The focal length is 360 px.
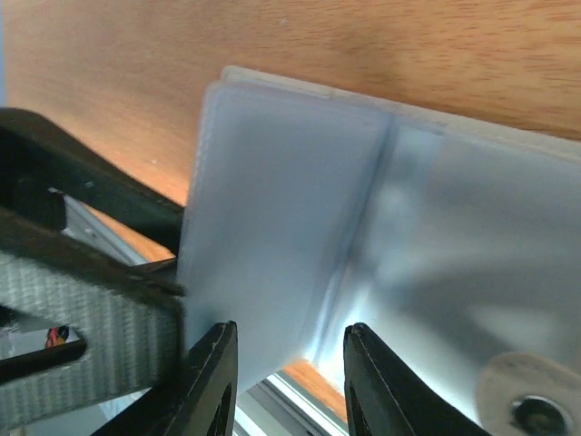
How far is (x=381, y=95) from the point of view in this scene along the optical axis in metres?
0.113

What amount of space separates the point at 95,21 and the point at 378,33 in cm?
22.6

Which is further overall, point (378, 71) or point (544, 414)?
point (378, 71)

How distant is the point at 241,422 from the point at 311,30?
0.186 m

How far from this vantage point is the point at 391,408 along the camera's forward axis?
2.32 inches

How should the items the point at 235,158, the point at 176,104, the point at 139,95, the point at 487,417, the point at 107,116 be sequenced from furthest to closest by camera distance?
1. the point at 107,116
2. the point at 139,95
3. the point at 176,104
4. the point at 487,417
5. the point at 235,158

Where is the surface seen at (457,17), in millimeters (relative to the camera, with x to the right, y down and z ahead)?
(46, -54, 96)

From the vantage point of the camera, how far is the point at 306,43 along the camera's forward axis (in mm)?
131

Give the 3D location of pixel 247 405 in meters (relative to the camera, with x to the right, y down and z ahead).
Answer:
(-0.021, 0.097, 0.180)

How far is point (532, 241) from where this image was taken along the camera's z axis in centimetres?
9.0

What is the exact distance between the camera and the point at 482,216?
0.097 m

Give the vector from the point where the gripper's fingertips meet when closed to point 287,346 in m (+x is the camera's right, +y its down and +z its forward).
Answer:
(-0.001, 0.013, 0.033)

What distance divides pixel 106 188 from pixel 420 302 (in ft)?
0.319

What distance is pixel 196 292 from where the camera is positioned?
8.4cm

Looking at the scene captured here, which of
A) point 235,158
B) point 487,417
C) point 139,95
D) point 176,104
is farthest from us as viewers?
point 139,95

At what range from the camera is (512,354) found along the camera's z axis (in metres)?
0.096

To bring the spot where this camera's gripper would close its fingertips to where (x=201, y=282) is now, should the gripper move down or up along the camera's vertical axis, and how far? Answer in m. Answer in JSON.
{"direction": "up", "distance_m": 0.018}

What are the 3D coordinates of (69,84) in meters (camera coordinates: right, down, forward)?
(-0.182, -0.109, 0.294)

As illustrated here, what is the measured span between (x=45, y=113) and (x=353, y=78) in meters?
0.350

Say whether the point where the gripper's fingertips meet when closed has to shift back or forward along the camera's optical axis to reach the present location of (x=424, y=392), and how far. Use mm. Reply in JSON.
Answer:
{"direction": "back", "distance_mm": 37}

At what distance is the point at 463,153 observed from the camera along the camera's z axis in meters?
0.098

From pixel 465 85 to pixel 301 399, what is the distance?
135 mm

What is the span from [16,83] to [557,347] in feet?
1.737

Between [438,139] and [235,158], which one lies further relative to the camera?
[438,139]

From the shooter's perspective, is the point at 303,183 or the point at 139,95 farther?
the point at 139,95

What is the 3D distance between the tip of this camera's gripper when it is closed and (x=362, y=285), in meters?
0.041

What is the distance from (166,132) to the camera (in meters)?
0.202
